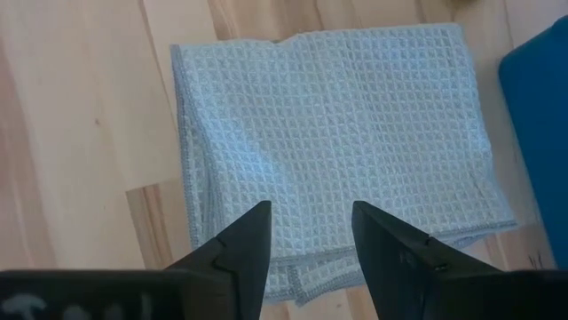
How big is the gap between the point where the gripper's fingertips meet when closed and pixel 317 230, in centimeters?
9.8

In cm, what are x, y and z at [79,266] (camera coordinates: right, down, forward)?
(-13.8, 7.0, 19.2)

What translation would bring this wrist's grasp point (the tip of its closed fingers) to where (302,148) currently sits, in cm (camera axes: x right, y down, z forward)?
(0.1, -2.7, 9.2)

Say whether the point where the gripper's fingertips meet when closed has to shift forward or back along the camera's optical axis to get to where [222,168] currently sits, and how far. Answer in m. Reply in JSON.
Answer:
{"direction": "forward", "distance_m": 0.084}

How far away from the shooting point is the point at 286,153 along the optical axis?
19.9 cm

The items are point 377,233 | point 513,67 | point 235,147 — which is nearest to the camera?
point 377,233

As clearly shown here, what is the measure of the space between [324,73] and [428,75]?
7.6cm

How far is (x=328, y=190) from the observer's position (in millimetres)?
203

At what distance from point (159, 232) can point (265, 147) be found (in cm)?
9.4

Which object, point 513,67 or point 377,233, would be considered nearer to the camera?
point 377,233

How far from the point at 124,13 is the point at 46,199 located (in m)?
0.137

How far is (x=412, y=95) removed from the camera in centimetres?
20.9

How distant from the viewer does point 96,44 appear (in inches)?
7.76

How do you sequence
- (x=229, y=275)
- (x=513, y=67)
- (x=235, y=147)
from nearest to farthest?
(x=229, y=275)
(x=235, y=147)
(x=513, y=67)

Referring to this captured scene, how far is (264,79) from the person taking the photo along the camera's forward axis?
198 mm

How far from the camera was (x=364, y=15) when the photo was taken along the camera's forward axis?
0.717 feet

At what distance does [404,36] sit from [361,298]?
192mm

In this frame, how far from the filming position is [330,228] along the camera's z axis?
0.666 feet

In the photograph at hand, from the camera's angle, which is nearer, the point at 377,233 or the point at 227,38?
the point at 377,233

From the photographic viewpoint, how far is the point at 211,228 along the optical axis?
19.6cm

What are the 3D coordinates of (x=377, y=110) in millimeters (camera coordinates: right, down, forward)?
(67, -37, 208)

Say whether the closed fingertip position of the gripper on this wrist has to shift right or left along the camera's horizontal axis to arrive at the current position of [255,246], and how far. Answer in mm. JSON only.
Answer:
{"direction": "left", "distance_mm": 18}

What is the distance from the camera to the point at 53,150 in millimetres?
193

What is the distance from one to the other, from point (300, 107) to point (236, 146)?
0.170 ft

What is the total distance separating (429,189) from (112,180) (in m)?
0.225

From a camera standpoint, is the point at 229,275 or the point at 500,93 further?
the point at 500,93

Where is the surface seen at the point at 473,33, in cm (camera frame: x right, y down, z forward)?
(15.0, -10.2, 22.8)
